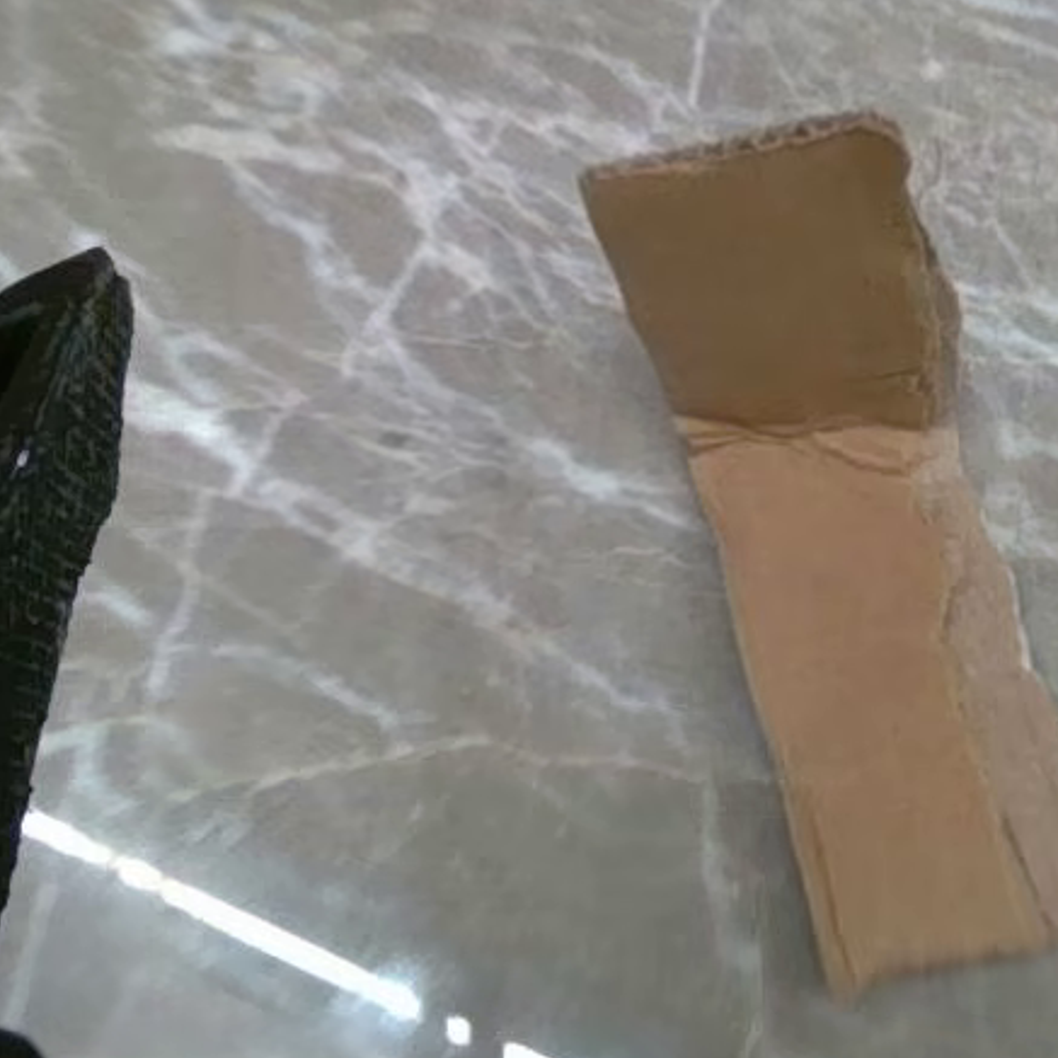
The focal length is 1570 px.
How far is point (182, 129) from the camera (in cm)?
28.6
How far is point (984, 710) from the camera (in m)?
0.22
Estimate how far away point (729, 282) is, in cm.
20.5
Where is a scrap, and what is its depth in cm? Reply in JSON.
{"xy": [858, 550], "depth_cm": 23.4}
